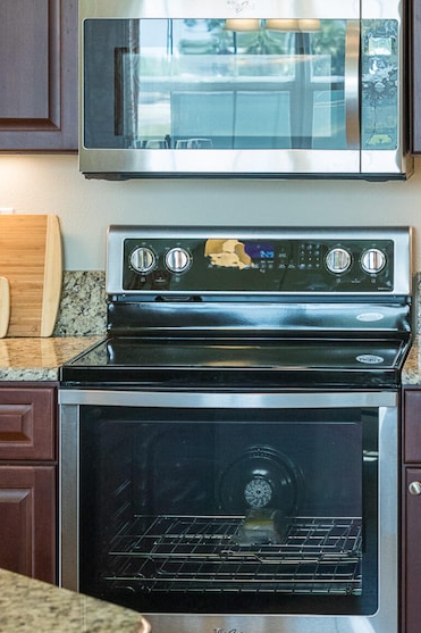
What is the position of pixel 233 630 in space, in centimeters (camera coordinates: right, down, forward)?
(5, 67, 267)

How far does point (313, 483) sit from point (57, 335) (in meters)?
0.94

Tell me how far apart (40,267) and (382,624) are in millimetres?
1272

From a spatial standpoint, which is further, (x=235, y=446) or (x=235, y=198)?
(x=235, y=198)

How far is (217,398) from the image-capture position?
262 centimetres

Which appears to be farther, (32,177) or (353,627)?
(32,177)

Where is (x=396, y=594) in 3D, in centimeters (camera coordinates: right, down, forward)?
(39, 59, 263)

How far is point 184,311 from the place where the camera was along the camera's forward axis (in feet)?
10.3

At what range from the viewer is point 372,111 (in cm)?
282

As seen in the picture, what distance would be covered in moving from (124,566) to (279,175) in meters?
0.95

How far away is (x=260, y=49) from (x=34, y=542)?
1217 millimetres

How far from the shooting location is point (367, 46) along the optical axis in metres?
2.81

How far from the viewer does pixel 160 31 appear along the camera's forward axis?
2.85m

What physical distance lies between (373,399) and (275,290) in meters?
0.61

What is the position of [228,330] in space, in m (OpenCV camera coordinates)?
(0.05, 0.03, 3.11)

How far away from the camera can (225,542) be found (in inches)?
105

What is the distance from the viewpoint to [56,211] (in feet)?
10.9

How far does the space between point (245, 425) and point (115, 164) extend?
70cm

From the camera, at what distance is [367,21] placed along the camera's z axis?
2.81 meters

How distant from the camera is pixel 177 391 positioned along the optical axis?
8.62ft
